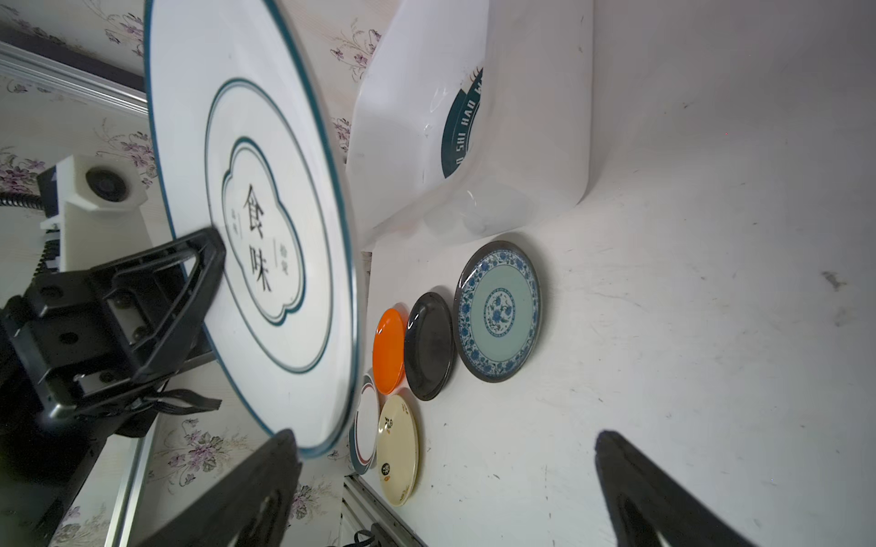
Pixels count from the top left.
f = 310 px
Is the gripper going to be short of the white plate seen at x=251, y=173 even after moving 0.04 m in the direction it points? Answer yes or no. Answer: yes
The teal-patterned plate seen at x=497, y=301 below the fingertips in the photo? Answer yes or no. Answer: no
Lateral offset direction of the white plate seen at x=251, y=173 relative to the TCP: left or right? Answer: left
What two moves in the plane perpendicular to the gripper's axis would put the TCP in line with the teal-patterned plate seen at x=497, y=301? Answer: 0.066 m right; 0.107 m down
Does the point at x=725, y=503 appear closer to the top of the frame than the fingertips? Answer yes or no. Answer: no
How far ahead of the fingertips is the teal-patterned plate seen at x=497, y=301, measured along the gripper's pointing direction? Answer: approximately 0.254 m
